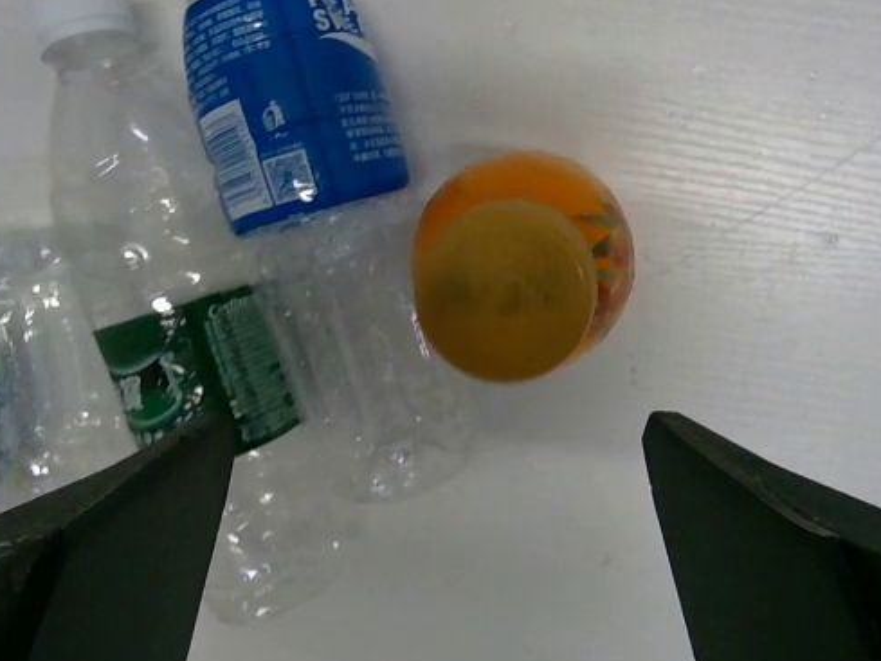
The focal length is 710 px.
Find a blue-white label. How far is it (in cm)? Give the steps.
Location: (289, 101)
Edges: (199, 122), (376, 67)
Span in the image = √((376 − 199)² + (122 − 67)²) = 185 px
Physical span ≈ 5.8 cm
Distance from the camera = focal length × physical span / span in the image = 710 × 5.8 / 185 = 22.3 cm
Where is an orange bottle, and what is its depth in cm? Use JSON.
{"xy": [521, 251], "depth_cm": 15.0}
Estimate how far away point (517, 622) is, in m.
0.298
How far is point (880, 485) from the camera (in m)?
0.259
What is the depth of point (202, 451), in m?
0.133
